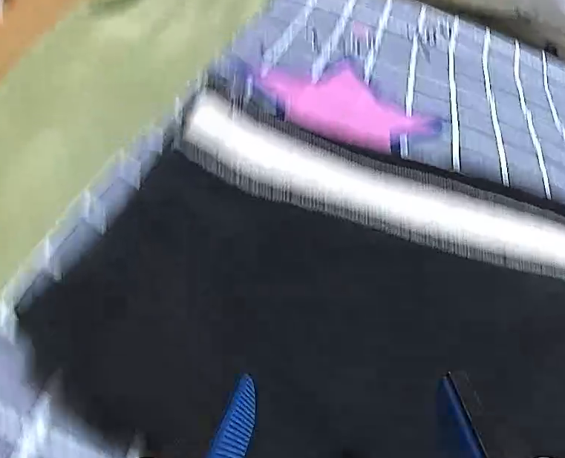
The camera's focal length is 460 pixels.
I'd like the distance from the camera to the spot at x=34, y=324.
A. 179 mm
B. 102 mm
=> A. 179 mm
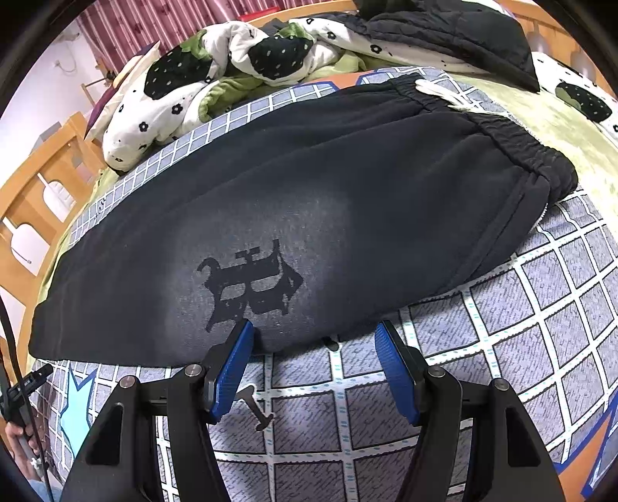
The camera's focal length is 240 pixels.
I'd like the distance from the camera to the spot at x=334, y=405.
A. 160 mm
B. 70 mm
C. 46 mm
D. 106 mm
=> D. 106 mm
